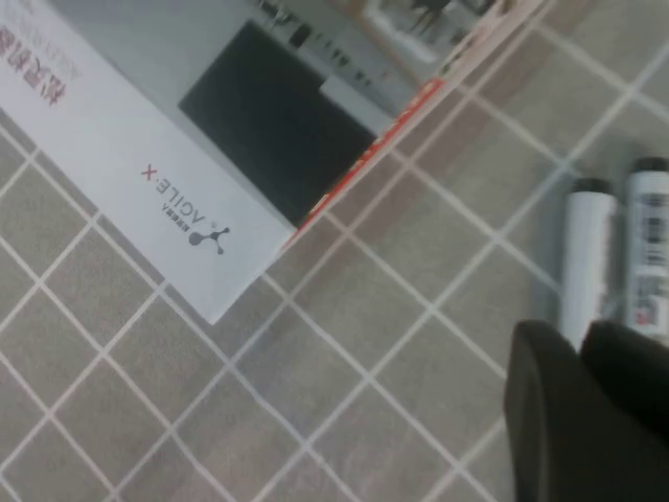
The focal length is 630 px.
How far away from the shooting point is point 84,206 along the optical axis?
0.30m

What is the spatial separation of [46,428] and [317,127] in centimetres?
18.3

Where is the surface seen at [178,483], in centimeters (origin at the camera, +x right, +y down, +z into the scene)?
(-6.3, 9.6, 27.2)

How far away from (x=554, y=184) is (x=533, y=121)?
27 millimetres

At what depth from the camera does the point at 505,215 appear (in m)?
0.25

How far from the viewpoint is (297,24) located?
0.861ft

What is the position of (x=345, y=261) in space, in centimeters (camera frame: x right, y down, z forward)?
(0.8, 0.2, 26.6)

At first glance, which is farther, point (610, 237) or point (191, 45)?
point (191, 45)

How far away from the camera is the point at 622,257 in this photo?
0.788ft

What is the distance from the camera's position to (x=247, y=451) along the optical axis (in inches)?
10.48

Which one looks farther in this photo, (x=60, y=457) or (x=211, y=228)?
(x=60, y=457)

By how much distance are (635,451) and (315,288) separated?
0.20 m

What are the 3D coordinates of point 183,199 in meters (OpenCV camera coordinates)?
(-0.060, -0.025, 0.264)

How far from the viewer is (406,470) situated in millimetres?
250

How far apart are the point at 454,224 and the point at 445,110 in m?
0.05

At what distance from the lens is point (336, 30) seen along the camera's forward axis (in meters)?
0.26

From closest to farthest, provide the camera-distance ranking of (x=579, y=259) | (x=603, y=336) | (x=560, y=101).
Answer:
(x=603, y=336), (x=579, y=259), (x=560, y=101)

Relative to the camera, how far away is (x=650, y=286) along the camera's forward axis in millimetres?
228

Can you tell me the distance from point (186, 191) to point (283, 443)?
113mm

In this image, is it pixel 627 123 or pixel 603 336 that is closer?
pixel 603 336

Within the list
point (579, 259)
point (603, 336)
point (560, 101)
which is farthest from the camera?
point (560, 101)

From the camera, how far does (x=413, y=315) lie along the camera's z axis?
0.26 metres

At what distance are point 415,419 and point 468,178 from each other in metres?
0.10
